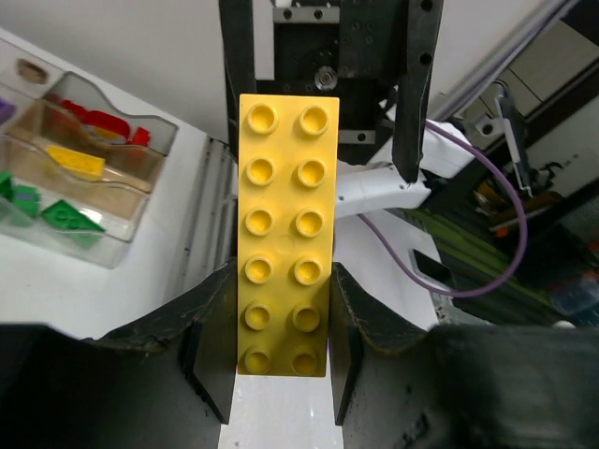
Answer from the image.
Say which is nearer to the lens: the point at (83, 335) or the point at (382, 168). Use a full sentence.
Out of the point at (83, 335) and the point at (382, 168), closest to the camera is the point at (83, 335).

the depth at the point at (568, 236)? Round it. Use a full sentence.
The depth at the point at (568, 236) is 365 centimetres.

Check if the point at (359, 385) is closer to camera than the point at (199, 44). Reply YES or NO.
YES

